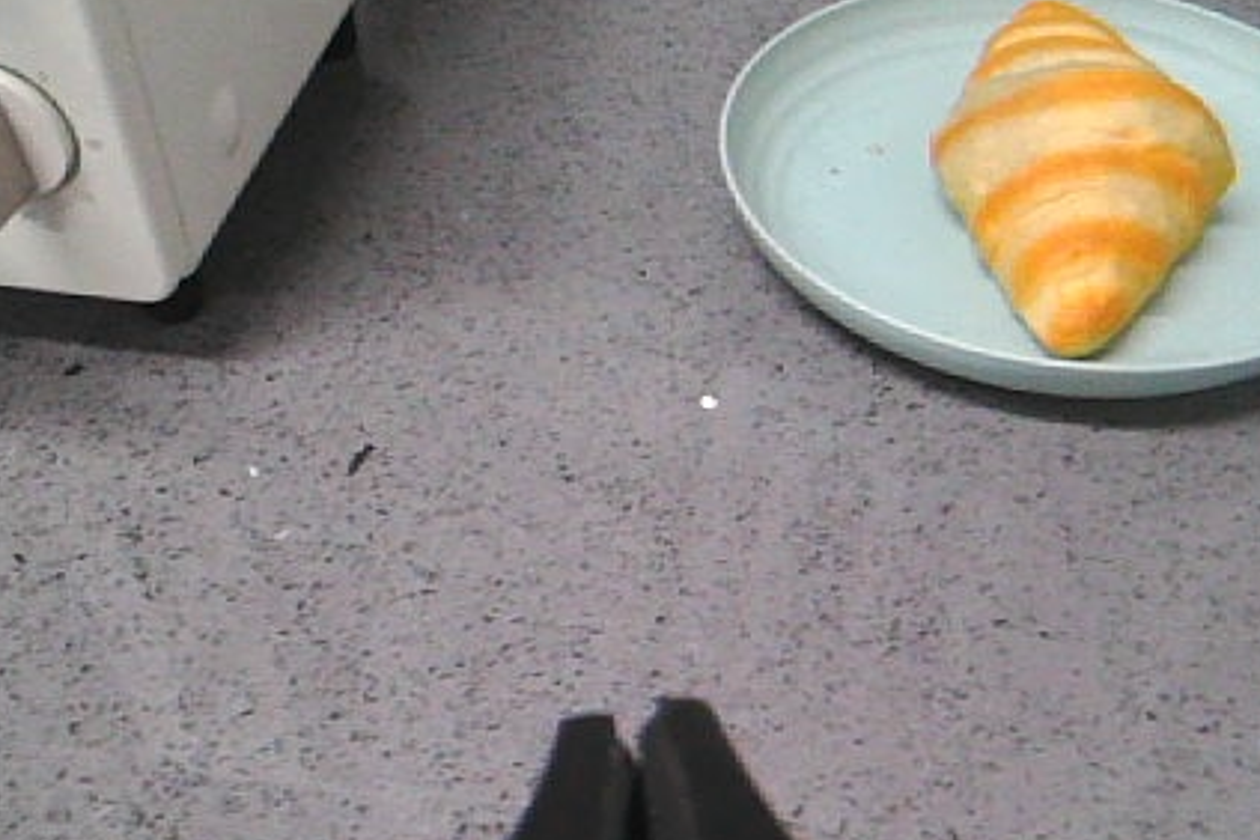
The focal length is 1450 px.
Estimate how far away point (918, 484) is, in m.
0.379
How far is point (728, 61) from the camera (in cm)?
52.5
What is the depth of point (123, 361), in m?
0.412
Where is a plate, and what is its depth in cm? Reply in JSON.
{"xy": [832, 108], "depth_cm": 49.1}
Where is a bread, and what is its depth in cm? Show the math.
Location: (1085, 168)
Endpoints: (964, 93), (1176, 267)
Span in the image = √((1176 - 964)² + (267 - 93)²) = 274 px
Actual span ≈ 8.1 cm
Depth = focal length · actual span / span in the image = 1450 · 8.1 / 274 = 42.9 cm
